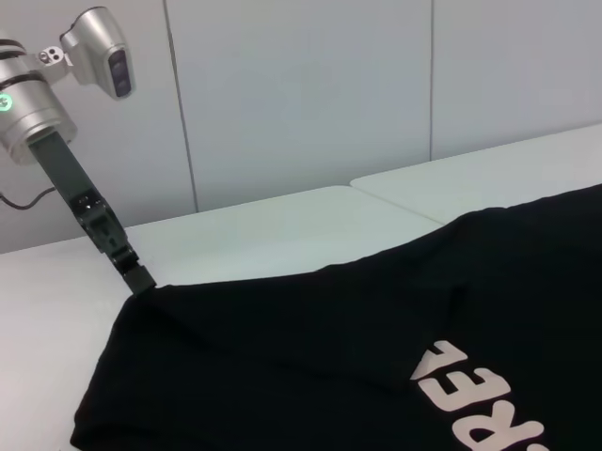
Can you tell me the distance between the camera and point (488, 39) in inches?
37.06

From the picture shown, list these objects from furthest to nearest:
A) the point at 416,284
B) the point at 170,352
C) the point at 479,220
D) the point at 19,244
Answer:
the point at 19,244
the point at 479,220
the point at 416,284
the point at 170,352

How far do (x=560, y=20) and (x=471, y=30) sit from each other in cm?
17.9

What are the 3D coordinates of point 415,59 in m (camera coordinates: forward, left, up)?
(0.905, -0.171, 0.264)

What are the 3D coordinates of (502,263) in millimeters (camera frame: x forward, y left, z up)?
(542, -185, -35)

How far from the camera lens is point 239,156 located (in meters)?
0.85

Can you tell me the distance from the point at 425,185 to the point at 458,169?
98mm

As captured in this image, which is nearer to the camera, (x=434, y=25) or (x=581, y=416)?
(x=581, y=416)

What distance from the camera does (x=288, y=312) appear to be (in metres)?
0.47

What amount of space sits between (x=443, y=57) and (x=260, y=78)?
1.013ft

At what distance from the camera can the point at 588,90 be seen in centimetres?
105.2

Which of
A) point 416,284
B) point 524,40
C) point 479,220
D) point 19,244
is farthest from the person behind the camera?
point 524,40

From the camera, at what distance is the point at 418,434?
329 mm

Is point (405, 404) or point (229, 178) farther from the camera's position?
point (229, 178)

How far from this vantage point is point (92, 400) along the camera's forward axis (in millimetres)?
375

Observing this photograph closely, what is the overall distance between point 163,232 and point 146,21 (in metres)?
0.28

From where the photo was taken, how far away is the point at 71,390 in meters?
0.41

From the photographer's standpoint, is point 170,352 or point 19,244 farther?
point 19,244

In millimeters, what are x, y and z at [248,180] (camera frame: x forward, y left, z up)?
(869, 89, 70)

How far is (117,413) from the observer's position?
359 mm

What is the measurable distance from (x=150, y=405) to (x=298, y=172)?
1.870 feet

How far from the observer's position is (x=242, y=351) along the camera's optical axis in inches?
16.69

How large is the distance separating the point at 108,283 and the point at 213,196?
0.979 ft
